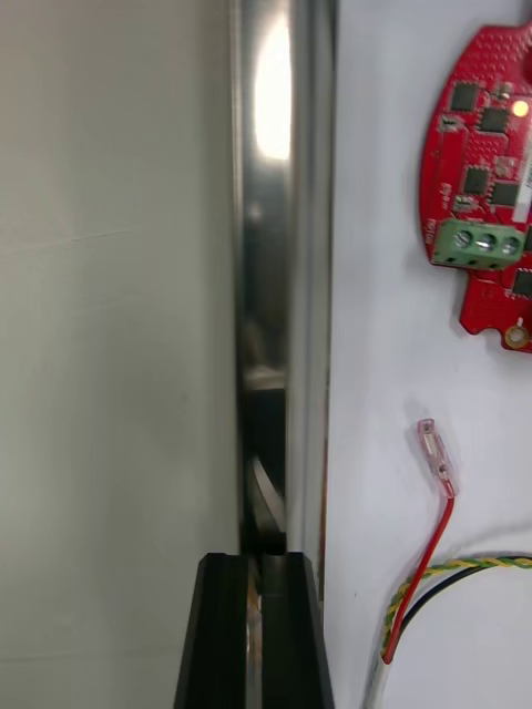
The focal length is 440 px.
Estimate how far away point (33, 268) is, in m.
0.112
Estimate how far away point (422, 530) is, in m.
0.130
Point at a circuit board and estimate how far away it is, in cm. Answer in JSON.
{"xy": [488, 167], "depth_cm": 10.0}
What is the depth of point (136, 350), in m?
0.117
